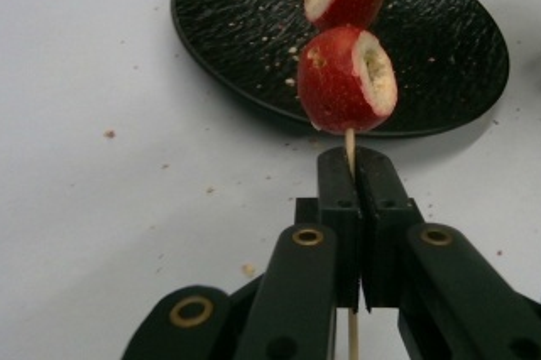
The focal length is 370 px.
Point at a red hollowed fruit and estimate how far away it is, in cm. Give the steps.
Location: (345, 75)
Edges: (342, 28), (350, 127)
Apparent size = √((350 - 342)² + (127 - 28)²) = 99 px
Actual size ≈ 2.3 cm
Distance = focal length · actual size / apparent size = 370 · 2.3 / 99 = 8.6 cm
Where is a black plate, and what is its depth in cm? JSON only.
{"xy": [244, 27], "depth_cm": 21.8}
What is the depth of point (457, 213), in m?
0.178
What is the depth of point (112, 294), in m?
0.132
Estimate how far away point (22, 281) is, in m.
0.130
